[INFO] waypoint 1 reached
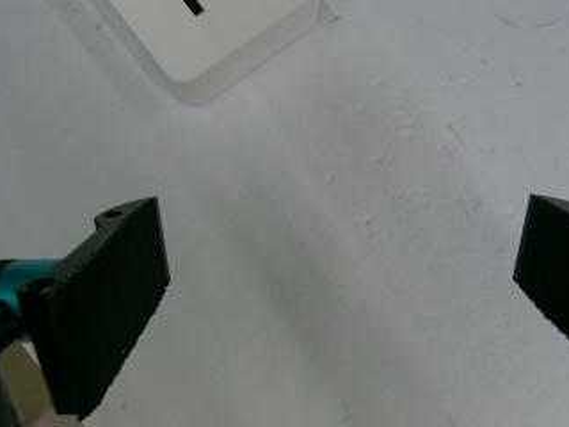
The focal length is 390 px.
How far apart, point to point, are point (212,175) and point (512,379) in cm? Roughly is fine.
19

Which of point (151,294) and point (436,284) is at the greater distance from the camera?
point (436,284)

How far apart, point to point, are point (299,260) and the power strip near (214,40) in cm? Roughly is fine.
11

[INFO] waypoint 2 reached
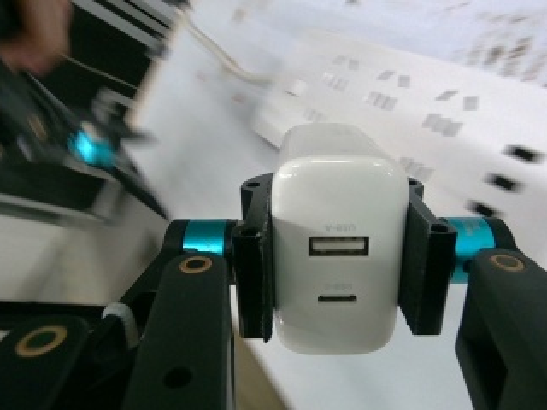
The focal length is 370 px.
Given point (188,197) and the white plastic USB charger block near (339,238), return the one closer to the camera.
white plastic USB charger block near (339,238)

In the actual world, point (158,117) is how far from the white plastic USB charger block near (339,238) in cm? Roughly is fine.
45

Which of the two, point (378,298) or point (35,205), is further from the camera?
point (35,205)

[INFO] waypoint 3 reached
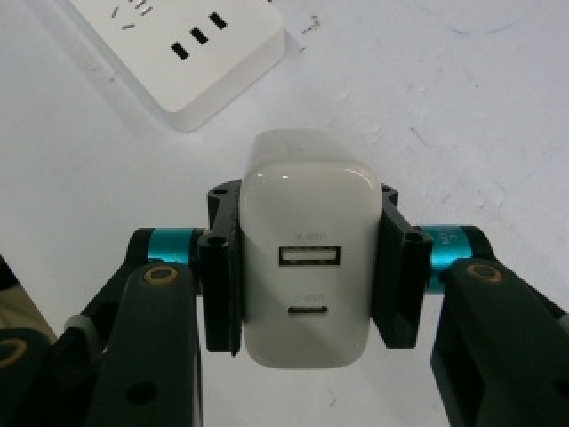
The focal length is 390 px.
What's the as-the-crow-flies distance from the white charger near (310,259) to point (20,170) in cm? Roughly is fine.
22

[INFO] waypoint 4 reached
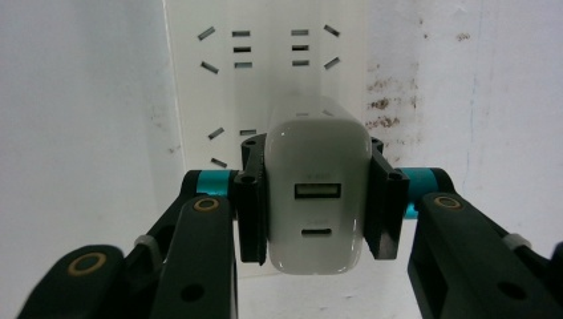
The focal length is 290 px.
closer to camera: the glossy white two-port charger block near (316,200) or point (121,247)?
glossy white two-port charger block near (316,200)

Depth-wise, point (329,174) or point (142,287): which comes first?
point (142,287)

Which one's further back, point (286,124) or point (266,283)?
point (266,283)

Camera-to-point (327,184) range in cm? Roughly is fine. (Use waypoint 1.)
20

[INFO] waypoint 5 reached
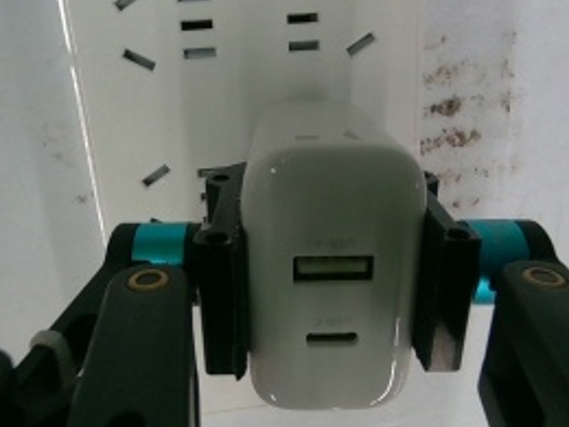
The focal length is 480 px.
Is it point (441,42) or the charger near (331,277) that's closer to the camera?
charger near (331,277)

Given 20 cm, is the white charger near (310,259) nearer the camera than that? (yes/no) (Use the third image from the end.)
yes

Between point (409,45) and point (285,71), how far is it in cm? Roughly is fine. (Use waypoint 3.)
8

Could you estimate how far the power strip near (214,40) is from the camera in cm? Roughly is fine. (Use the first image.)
17

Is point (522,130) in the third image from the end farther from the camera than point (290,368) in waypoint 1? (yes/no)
yes

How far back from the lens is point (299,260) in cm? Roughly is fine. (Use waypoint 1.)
19

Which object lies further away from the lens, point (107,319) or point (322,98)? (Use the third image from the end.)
point (322,98)

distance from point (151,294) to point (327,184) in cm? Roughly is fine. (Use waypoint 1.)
12

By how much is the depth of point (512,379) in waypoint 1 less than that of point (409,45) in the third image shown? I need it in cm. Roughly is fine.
5

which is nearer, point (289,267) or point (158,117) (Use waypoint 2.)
point (289,267)

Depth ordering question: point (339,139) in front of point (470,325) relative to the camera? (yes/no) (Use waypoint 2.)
no

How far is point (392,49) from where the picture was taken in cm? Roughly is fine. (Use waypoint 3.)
24

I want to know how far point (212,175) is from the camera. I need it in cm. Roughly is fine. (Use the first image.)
20

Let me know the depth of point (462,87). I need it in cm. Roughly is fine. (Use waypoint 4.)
17

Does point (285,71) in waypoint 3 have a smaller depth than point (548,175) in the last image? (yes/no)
no

